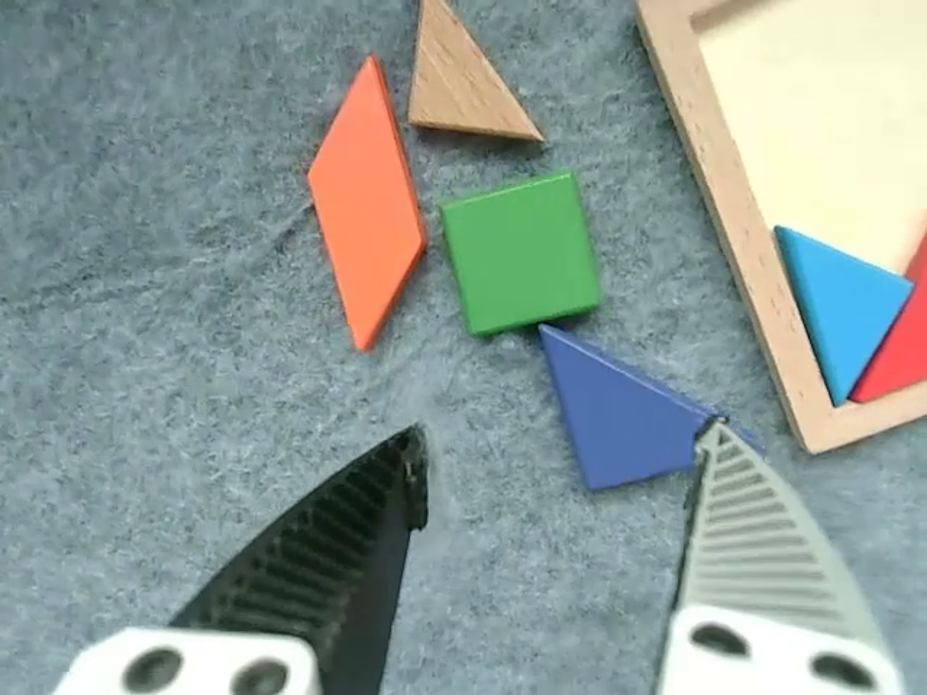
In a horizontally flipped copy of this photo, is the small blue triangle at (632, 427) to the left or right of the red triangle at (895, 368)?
right
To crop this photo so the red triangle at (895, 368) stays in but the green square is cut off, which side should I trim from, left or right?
left
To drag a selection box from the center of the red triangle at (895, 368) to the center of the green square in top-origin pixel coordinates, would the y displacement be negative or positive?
negative
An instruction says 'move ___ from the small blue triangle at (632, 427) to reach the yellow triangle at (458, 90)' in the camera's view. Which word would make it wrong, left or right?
right
